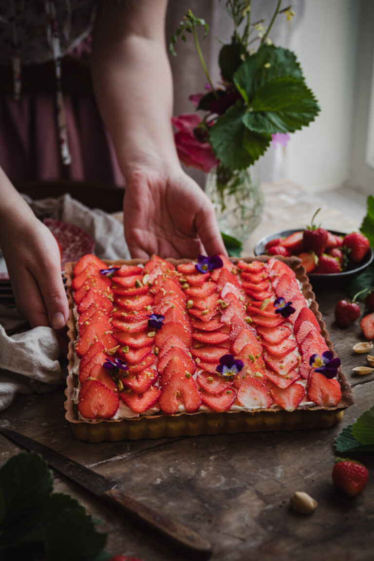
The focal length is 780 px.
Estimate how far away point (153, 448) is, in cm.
64.1
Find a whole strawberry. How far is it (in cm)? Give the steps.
Position in the image: (315, 238)
Endpoints: (315, 212), (318, 256)
Size in the image = sqrt((318 - 315)^2 + (256 - 212)^2) = 44 px
Physical size ≈ 4.6 cm
Distance = focal length * physical size / size in the image = 780 * 4.6 / 44 = 81.5 cm
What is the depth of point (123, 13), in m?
0.939
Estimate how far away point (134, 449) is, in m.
0.640
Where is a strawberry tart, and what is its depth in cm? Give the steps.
Position in the image: (198, 348)
Endpoints: (70, 342), (337, 357)
Size in the image = sqrt((337 - 70)^2 + (357 - 342)^2) = 267 px
Physical size ≈ 23.2 cm
Distance = focal length * physical size / size in the image = 780 * 23.2 / 267 = 67.8 cm
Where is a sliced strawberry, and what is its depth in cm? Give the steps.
Position in the image: (180, 394)
Endpoints: (160, 406), (196, 384)
Size in the image = sqrt((196 - 160)^2 + (406 - 384)^2) = 42 px
Physical size ≈ 3.4 cm
Distance = focal length * physical size / size in the image = 780 * 3.4 / 42 = 63.1 cm
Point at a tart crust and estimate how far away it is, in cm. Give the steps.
Position in the image: (201, 417)
Endpoints: (66, 397), (349, 385)
Size in the image = sqrt((349 - 66)^2 + (397 - 385)^2) = 283 px
Physical size ≈ 23.2 cm
Distance = focal length * physical size / size in the image = 780 * 23.2 / 283 = 63.9 cm
